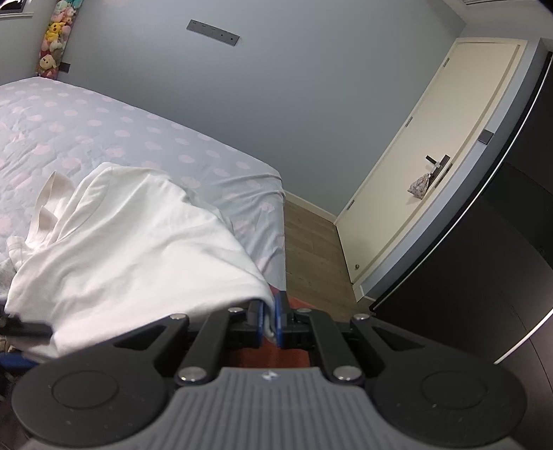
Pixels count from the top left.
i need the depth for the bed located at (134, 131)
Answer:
The range from the camera to the bed located at (134, 131) is 97.9 cm.
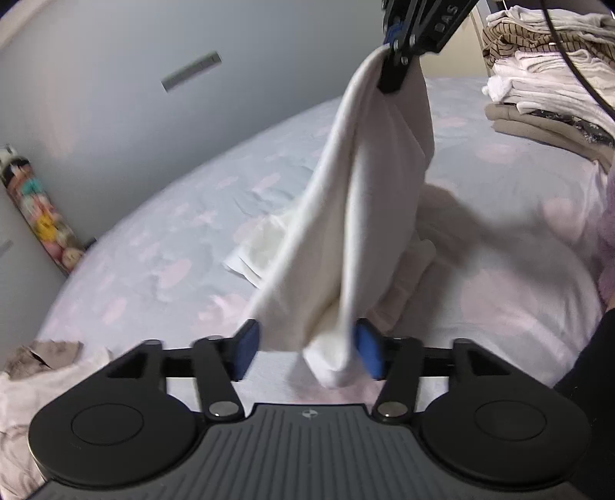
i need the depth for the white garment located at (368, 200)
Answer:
The range from the camera to the white garment located at (368, 200) is 15.9 cm.
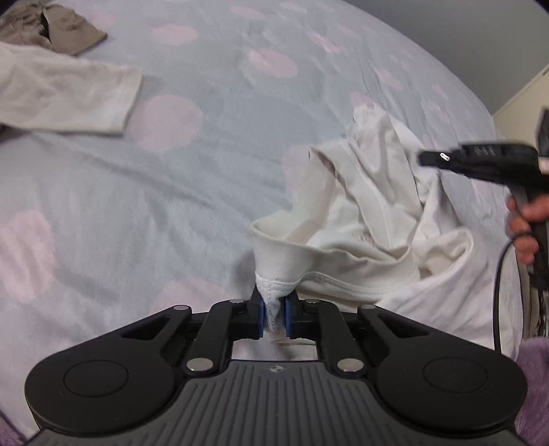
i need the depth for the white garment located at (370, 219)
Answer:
The range from the camera to the white garment located at (370, 219) is 21.2 cm.
